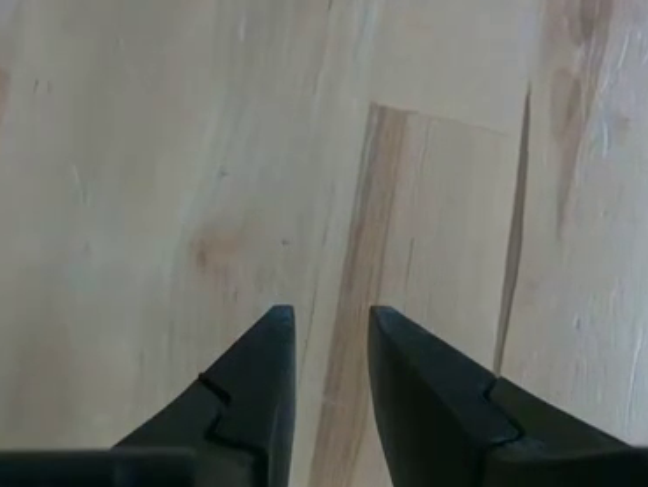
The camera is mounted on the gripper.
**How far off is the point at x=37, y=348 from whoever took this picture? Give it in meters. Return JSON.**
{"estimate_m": 0.125}

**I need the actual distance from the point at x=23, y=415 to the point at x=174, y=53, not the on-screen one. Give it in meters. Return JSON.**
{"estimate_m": 0.092}

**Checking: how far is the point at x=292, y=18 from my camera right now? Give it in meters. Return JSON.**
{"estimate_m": 0.147}

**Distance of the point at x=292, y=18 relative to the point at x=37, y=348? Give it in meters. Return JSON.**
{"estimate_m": 0.102}

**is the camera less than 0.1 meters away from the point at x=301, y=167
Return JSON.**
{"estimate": false}

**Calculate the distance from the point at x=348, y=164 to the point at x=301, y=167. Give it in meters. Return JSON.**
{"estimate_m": 0.012}

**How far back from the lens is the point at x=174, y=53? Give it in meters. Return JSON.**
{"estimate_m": 0.139}

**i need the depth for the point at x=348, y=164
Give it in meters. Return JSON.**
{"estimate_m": 0.147}

